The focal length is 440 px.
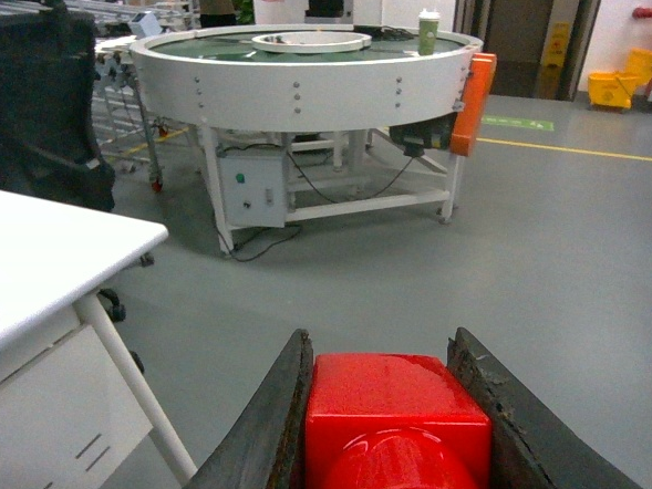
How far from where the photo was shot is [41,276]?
0.593 metres

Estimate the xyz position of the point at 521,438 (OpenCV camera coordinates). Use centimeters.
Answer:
(3.2, 3.2, 7.0)

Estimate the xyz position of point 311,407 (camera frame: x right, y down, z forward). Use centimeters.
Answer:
(-0.3, 2.9, 7.8)

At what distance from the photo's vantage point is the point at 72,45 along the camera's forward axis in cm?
142.1

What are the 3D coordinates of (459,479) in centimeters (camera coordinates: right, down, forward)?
(2.0, 3.5, 6.4)

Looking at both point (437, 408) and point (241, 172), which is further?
point (241, 172)

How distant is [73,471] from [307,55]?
183.9 centimetres

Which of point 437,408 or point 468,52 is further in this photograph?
point 468,52

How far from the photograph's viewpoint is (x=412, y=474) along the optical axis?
0.063m

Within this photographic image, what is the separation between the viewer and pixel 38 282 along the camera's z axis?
1.902 ft

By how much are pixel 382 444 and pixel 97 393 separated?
83.2 centimetres

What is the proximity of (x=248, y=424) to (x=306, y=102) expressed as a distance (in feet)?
5.317

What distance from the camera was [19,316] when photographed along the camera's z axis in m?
0.522

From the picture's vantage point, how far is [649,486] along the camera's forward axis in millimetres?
1091

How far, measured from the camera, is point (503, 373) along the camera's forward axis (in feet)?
0.263

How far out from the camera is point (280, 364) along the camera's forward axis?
8.6cm

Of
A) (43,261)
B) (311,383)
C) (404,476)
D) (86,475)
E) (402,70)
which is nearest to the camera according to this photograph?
(404,476)

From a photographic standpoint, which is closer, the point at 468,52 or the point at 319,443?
the point at 319,443

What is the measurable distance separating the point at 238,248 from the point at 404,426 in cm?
210.2

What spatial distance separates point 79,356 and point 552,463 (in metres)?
0.816

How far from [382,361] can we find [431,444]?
0.023m

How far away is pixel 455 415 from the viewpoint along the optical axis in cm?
7.2

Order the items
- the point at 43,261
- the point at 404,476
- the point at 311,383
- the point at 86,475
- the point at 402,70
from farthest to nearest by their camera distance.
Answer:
1. the point at 402,70
2. the point at 86,475
3. the point at 43,261
4. the point at 311,383
5. the point at 404,476
